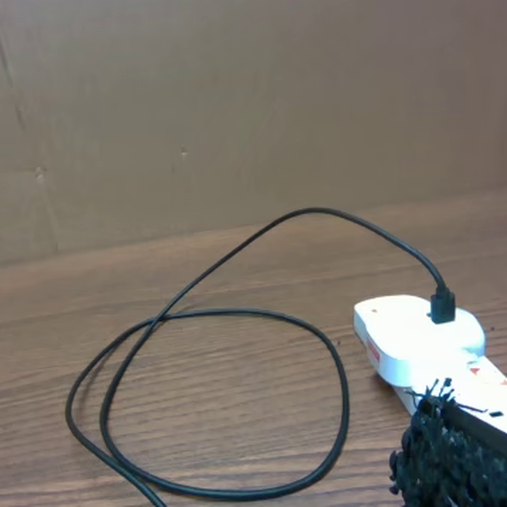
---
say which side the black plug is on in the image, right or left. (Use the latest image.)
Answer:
right
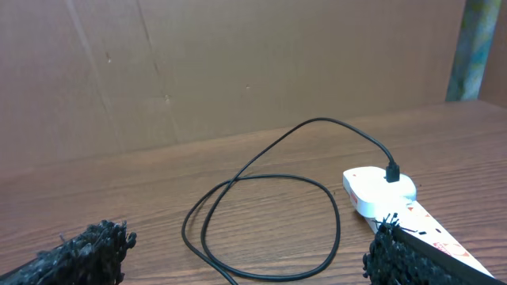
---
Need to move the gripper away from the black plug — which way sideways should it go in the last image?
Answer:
left
